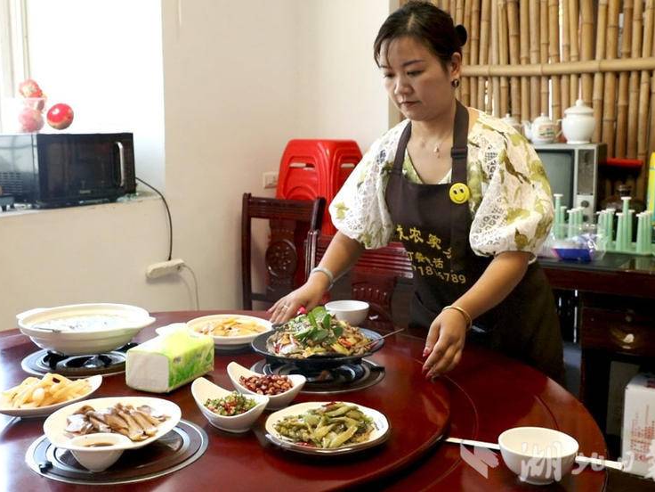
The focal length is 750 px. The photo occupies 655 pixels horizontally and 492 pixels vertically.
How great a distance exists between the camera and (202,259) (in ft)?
11.7

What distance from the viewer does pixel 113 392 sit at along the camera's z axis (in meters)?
1.45

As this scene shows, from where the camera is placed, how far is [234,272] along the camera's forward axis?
3.78 m

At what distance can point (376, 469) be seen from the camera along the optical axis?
113 centimetres

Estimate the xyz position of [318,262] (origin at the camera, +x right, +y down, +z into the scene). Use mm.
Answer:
(-33, 58, 2642)

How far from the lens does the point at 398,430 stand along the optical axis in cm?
127

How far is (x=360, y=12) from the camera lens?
3804mm

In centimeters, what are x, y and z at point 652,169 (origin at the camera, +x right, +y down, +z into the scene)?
(129, -30, 299)

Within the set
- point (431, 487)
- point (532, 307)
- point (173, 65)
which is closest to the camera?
point (431, 487)

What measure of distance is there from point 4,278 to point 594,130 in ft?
7.94

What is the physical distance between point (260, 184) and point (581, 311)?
5.84 ft

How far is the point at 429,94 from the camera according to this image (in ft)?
5.72

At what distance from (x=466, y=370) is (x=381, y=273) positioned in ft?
2.35

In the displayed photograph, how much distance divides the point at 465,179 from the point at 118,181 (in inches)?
71.9

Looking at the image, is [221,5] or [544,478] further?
[221,5]

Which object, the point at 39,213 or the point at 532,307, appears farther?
the point at 39,213

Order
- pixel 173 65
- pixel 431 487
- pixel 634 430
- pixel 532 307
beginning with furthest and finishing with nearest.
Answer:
pixel 173 65 → pixel 634 430 → pixel 532 307 → pixel 431 487

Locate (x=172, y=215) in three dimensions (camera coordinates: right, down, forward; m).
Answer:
(-0.71, -0.14, 3.39)

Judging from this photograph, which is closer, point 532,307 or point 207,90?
point 532,307

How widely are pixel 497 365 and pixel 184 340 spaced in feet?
2.29

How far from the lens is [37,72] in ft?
11.2

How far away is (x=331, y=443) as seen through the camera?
3.80ft

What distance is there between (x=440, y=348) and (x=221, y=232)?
2339mm
